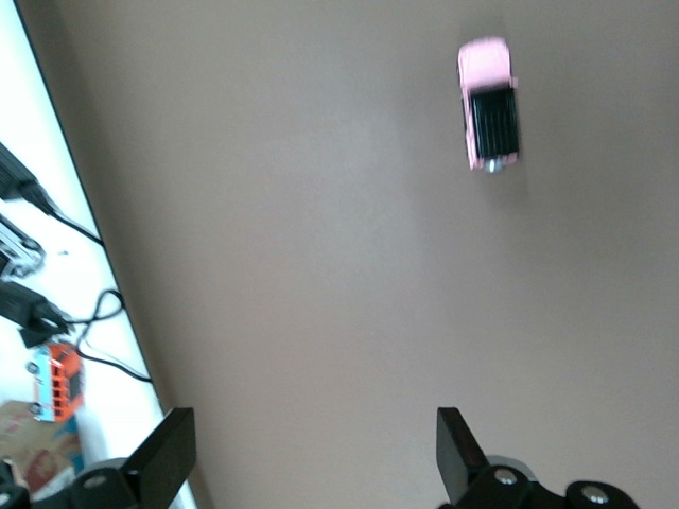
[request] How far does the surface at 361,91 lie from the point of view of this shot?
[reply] About 47.8 centimeters
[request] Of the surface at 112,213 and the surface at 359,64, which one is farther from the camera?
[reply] The surface at 112,213
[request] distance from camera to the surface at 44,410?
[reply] About 56.4 centimeters
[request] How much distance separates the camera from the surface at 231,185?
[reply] About 53.4 centimeters
